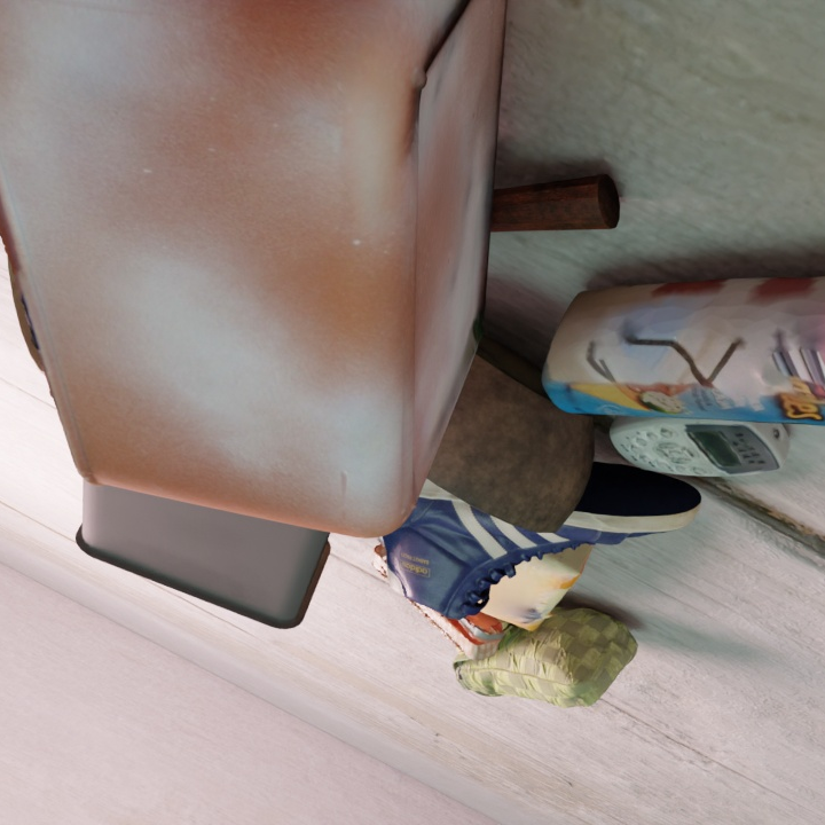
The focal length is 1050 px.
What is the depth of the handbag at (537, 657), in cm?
104.5
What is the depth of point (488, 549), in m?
0.71
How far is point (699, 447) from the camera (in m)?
0.65
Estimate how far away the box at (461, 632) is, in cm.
104.0
